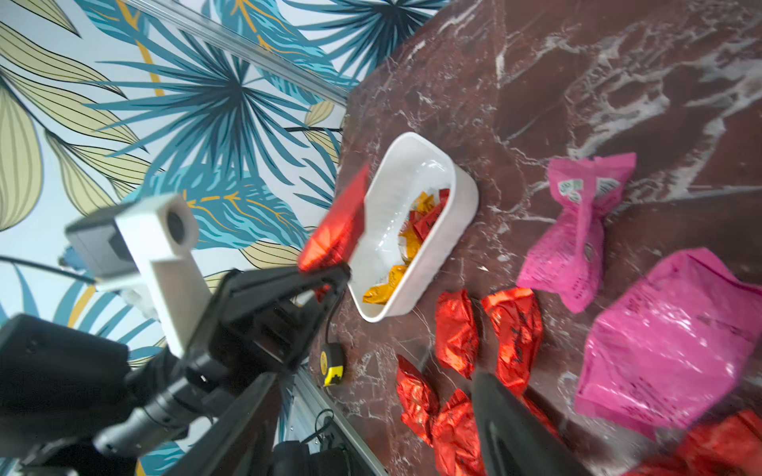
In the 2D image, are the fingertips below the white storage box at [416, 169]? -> Yes.
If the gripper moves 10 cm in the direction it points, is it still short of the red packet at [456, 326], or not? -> Yes.
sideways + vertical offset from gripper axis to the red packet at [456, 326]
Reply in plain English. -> Aligning the claw with the red packet at [456, 326] in the gripper frame takes 9.2 cm to the right and 13.5 cm down.
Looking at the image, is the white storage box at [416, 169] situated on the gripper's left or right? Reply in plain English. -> Confirmed: right.
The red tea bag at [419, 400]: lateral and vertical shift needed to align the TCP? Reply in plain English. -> That's 5.4 cm to the right and 23.3 cm down.
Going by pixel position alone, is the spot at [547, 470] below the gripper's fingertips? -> Yes.
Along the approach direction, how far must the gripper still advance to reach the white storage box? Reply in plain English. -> The white storage box: 36.7 cm.
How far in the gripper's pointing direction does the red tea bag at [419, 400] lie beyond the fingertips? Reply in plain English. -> Still 14.9 cm.
